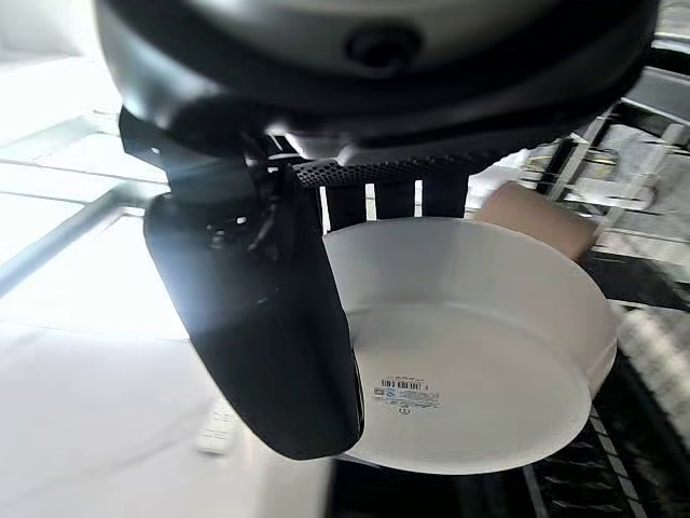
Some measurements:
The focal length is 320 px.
1. What distance separates point (217, 403) from point (583, 372)? In cm, please.
87.6 cm.
2. How much farther from the viewer is point (217, 403) than point (570, 399)? In cm, please.
71.3 cm.
3. Tell me the distance between the camera and point (360, 322). In cm, please.
10.6 cm.
4. Point (583, 372) is how far from the camera? In cm, please.
10.5 cm.
5. Tell me the distance from the viewpoint to point (518, 235). In cm, please.
10.3 cm.
